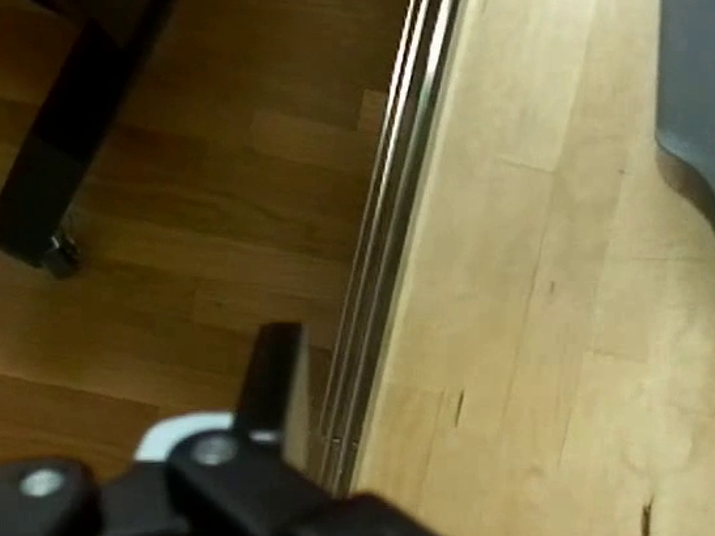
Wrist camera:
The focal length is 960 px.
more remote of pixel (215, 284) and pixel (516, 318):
pixel (215, 284)
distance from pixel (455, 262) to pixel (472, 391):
4.7 centimetres
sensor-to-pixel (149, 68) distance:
124.5 centimetres
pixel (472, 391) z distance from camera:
34.4 centimetres
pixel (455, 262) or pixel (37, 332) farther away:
pixel (37, 332)
